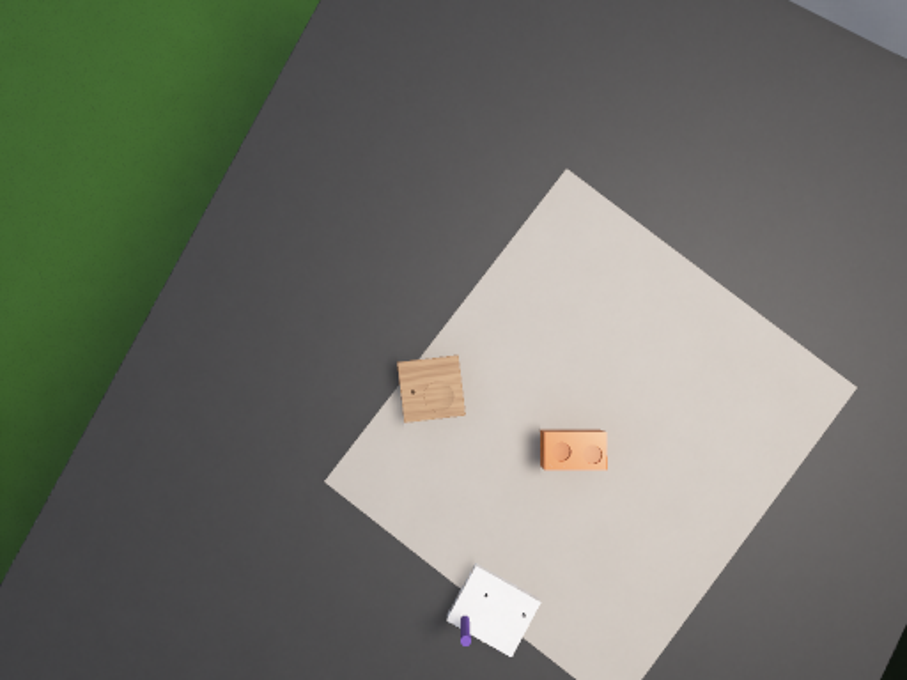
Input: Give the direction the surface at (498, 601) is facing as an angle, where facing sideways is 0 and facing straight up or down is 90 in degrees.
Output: 90°
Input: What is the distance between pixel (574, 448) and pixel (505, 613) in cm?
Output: 19.1 centimetres
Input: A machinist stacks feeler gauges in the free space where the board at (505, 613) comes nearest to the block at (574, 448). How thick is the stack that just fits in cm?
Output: 12.5 centimetres
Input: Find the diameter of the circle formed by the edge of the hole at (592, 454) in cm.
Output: 2.0 centimetres
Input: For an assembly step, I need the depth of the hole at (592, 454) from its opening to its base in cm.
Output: 0.6 centimetres
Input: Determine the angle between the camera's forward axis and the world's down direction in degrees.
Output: 3°
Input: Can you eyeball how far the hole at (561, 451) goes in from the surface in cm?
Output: 0.8 centimetres
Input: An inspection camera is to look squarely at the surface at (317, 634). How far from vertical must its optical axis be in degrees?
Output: 0°
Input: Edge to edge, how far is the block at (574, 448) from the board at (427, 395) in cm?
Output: 8.3 centimetres
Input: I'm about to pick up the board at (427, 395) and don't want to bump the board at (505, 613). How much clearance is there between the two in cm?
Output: 15.9 centimetres
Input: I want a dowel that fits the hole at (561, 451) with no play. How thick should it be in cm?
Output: 2.0 centimetres
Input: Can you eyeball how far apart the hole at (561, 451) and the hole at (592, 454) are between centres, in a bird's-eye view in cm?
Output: 3.2 centimetres
